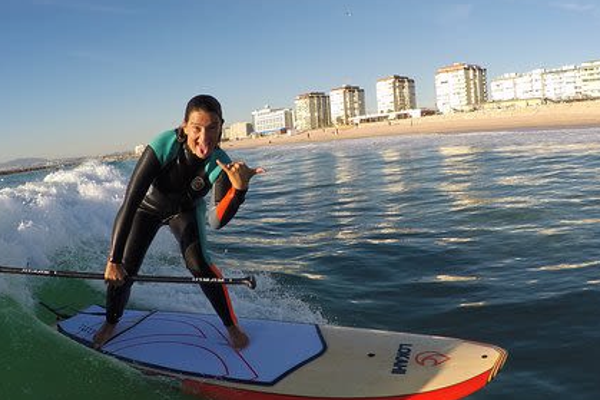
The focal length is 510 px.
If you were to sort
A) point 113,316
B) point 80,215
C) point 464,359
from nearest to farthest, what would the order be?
point 464,359 → point 113,316 → point 80,215

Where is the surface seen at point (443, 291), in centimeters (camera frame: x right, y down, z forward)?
(194, 123, 675)

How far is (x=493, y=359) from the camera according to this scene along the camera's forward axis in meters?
3.80

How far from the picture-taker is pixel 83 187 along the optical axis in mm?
15353

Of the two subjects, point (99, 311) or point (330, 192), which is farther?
point (330, 192)

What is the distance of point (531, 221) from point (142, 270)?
24.3 feet

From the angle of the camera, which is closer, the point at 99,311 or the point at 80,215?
the point at 99,311

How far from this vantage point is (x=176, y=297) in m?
7.36

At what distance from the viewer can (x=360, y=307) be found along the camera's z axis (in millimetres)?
6717

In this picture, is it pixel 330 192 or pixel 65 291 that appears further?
pixel 330 192

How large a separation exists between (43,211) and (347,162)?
76.2ft

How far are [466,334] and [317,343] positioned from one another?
1.68 meters

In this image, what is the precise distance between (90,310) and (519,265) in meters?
5.66

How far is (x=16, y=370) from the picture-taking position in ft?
16.5

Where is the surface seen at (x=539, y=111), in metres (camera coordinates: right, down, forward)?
(31.32, -11.60, 63.53)

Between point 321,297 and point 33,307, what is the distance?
3515mm

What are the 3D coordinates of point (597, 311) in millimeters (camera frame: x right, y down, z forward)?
(3274, 1233, 5303)

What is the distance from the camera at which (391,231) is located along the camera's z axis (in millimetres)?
10698

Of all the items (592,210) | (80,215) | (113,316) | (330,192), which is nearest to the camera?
(113,316)

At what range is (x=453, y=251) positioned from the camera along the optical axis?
27.9 ft

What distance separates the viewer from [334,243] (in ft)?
34.4

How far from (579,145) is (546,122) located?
27.0 metres

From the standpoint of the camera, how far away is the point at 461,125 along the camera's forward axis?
65371mm
